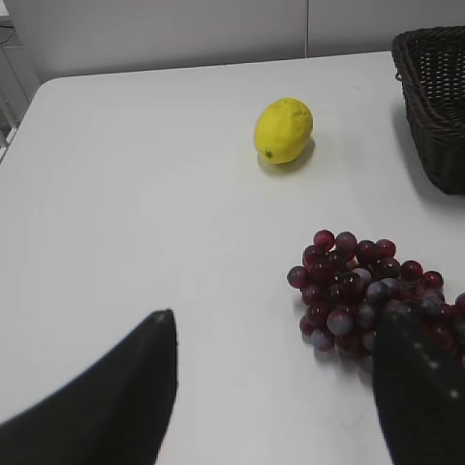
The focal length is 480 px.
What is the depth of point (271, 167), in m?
0.518
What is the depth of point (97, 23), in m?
0.651
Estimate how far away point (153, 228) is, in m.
0.470
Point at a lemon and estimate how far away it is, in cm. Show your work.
Location: (283, 131)
Endpoints: (284, 98), (284, 164)
Size in pixels = 164 - 98 = 66 px
True size: about 6.9 cm
Distance from the camera = focal length * true size / size in pixels = 480 * 6.9 / 66 = 50.2 cm
